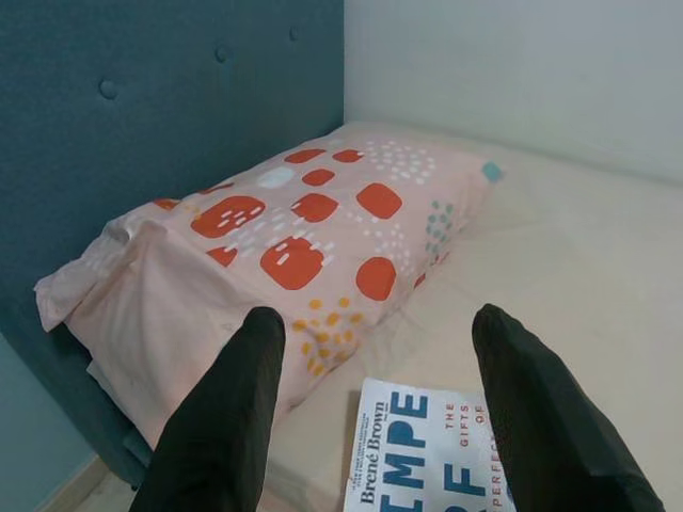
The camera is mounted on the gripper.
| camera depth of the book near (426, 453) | 44 centimetres. |
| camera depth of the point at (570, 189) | 85 centimetres. |
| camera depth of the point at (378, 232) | 57 centimetres. |
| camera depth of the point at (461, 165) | 70 centimetres. |
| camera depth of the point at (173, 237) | 47 centimetres. |
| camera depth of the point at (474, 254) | 72 centimetres. |
